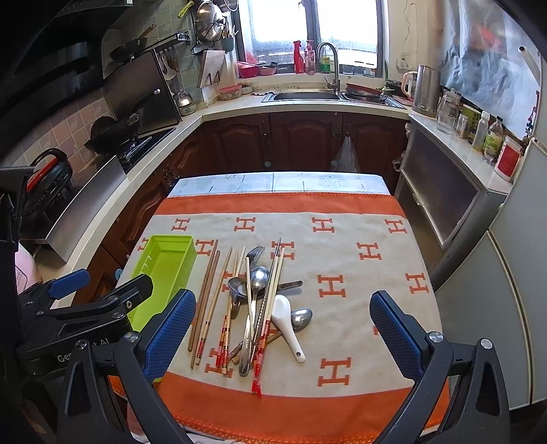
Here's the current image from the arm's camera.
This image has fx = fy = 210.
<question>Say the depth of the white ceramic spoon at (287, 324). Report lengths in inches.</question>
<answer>Roughly 11.8 inches from the viewpoint.</answer>
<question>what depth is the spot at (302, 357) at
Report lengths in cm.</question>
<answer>Around 27.5 centimetres.</answer>
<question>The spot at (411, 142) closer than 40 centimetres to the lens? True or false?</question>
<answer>False</answer>
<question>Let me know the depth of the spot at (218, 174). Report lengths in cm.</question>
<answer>It's 117.0 centimetres away.</answer>
